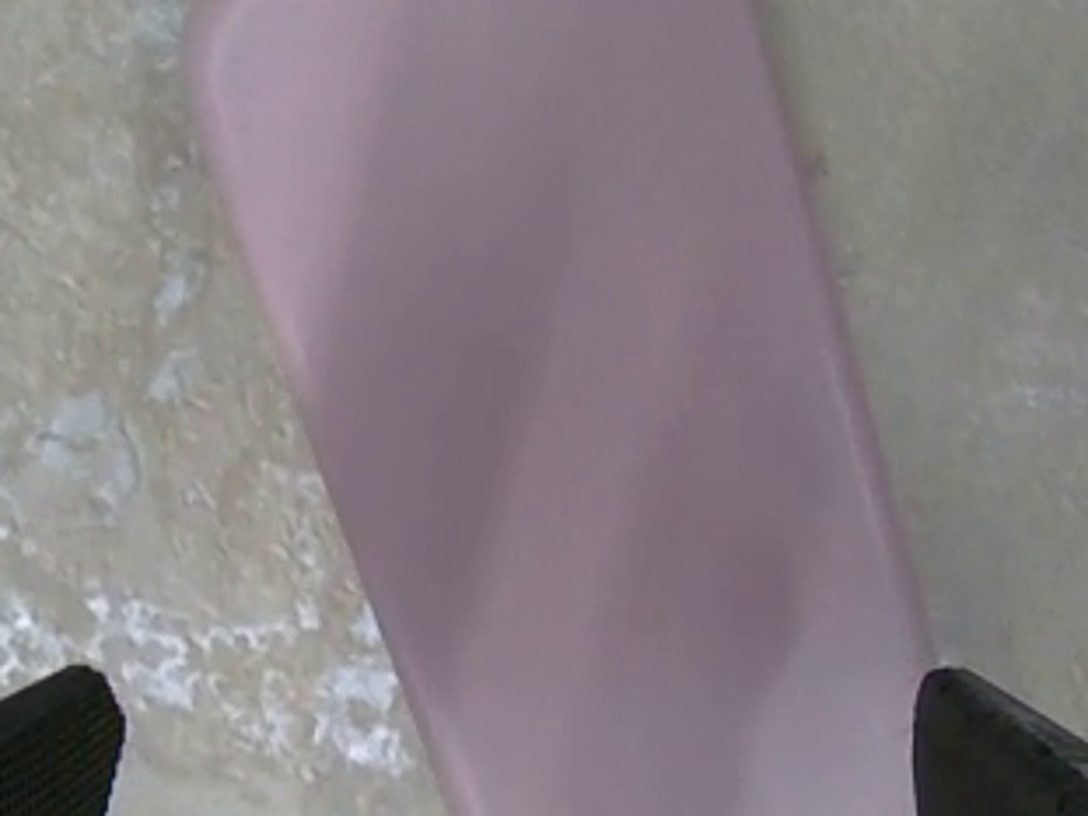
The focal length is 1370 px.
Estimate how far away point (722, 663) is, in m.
0.179
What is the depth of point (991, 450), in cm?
20.5
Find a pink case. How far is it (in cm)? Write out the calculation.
Pixel: (495, 131)
Edges: (355, 548), (861, 397)
Size in the image = sqrt((861 - 355)^2 + (548 - 397)^2) = 528 px
Real size: about 6.7 cm
Depth = focal length * real size / size in the image = 1370 * 6.7 / 528 = 17.4 cm
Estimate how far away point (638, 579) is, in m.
0.176
